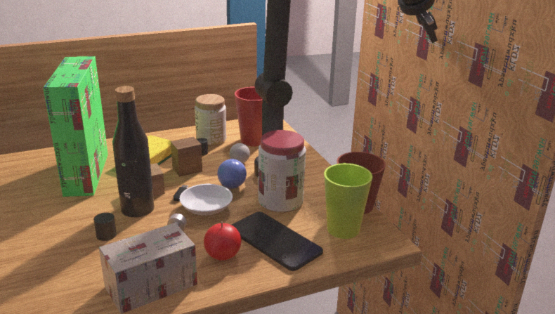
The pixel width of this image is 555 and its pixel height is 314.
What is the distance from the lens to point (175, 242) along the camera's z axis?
2.724 ft

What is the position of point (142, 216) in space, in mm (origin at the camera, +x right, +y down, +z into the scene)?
(-240, 105, 1021)

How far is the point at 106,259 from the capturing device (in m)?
0.793

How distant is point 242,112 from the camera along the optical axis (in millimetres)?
1239

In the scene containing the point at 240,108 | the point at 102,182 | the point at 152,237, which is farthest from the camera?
the point at 240,108

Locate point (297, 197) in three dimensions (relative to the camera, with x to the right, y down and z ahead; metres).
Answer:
(0.036, 0.074, 1.034)

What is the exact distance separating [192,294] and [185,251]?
7.1 centimetres

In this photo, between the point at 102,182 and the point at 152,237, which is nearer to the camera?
the point at 152,237

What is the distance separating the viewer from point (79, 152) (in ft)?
3.394

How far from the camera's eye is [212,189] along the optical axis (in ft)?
3.539

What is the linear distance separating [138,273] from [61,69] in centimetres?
46.4

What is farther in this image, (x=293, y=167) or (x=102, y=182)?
(x=102, y=182)

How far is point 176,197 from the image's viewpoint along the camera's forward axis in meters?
1.064

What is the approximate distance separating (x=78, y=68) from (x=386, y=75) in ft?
2.324

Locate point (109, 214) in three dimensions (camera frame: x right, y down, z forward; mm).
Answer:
(-283, 97, 961)

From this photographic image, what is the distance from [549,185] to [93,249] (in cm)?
77.9

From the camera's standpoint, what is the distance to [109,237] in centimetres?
95.4

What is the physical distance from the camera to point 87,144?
103.8 cm

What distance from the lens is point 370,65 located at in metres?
1.440

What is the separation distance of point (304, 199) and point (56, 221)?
0.447 meters

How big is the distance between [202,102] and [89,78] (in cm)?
25.2

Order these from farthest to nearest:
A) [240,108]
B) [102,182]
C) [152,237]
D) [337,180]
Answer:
[240,108], [102,182], [337,180], [152,237]
